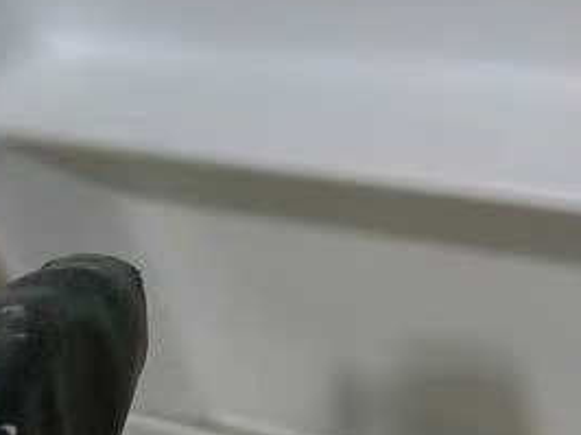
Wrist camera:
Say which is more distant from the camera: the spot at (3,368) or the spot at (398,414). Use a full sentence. As for the spot at (3,368) and the spot at (398,414), the farther away is the spot at (398,414).
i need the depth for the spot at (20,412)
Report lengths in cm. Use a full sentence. The range from the camera to the spot at (20,412) is 7.1 cm.
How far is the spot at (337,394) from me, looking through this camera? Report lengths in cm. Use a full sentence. In this image, the depth of the spot at (337,394) is roughly 50.6 cm.
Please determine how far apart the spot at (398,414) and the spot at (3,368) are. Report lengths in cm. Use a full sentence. The vector from the spot at (398,414) to the spot at (3,368) has a length of 44.2 cm.
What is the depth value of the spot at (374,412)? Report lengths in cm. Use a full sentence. The estimated depth of the spot at (374,412) from the camera is 50.3 cm.
